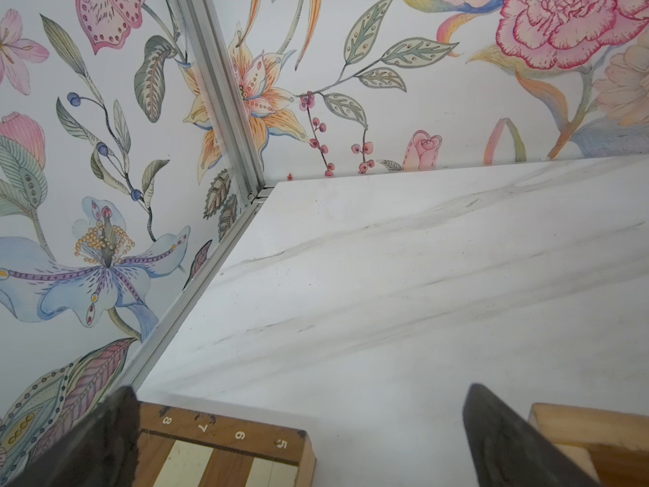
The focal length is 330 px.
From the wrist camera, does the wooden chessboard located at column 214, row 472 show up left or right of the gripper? left
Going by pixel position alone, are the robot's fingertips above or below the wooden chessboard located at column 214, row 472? above
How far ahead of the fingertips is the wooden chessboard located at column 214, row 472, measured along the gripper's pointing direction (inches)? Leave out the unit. 1.4
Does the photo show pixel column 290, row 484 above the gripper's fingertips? no
